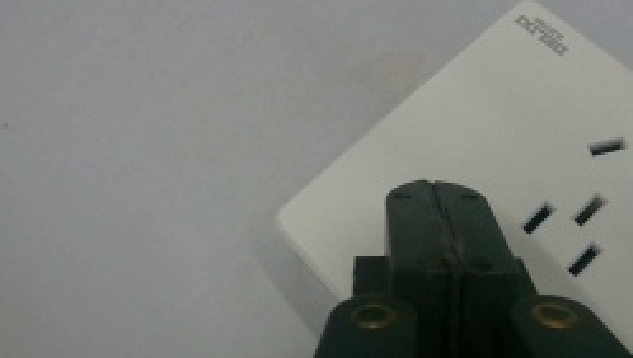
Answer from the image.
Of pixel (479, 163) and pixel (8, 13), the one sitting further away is pixel (8, 13).
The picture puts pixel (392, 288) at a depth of 0.08 m.
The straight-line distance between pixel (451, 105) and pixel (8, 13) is 0.16 m.
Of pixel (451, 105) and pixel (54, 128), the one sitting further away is pixel (54, 128).
